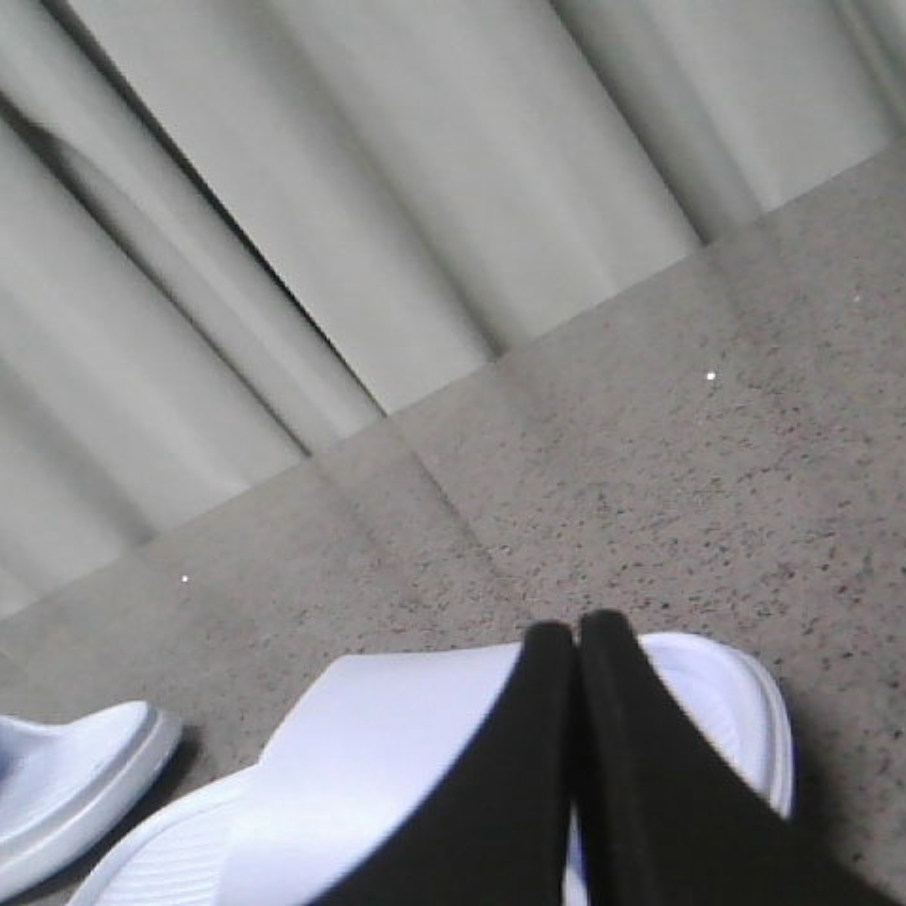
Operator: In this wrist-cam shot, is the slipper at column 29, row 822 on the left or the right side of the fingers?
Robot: Looks like left.
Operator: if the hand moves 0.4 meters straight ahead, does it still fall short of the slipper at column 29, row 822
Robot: no
